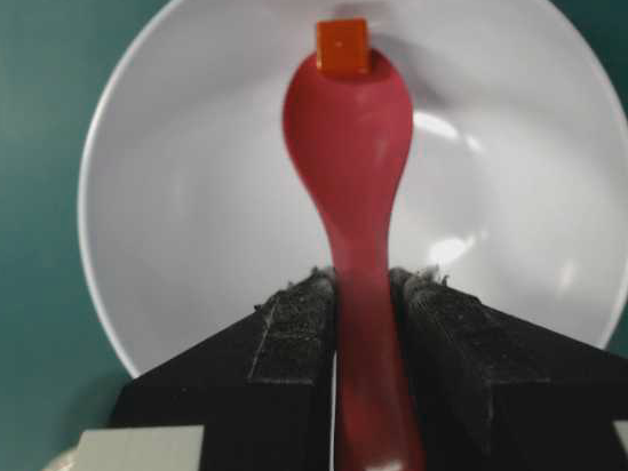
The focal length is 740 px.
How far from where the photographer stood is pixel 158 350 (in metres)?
0.23

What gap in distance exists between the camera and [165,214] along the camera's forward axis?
0.800 feet

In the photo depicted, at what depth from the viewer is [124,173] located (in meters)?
0.23

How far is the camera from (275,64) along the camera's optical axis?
0.824 feet

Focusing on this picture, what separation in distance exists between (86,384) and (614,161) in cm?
20.8

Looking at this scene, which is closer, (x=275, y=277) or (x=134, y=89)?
(x=134, y=89)

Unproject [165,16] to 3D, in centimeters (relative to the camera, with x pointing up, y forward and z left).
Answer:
(6.3, 21.6, 4.3)

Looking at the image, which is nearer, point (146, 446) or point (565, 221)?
point (146, 446)

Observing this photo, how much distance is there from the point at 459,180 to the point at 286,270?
0.225 ft

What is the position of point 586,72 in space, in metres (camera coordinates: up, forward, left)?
(0.045, 0.207, -0.075)

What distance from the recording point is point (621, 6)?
10.37 inches

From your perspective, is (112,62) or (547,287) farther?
(112,62)

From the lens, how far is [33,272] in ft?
0.95

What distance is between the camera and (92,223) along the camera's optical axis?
0.22 m

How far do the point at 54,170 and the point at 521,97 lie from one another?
0.17m

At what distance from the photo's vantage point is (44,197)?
0.29 meters

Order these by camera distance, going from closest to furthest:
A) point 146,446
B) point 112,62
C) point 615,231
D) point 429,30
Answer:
1. point 146,446
2. point 615,231
3. point 429,30
4. point 112,62

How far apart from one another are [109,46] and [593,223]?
184mm

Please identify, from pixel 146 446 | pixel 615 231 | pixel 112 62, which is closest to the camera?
pixel 146 446

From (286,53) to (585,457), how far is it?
0.20m

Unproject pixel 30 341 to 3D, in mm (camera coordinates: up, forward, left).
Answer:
(-42, 292, 112)

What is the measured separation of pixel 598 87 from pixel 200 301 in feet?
0.46

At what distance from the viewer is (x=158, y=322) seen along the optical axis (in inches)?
9.12
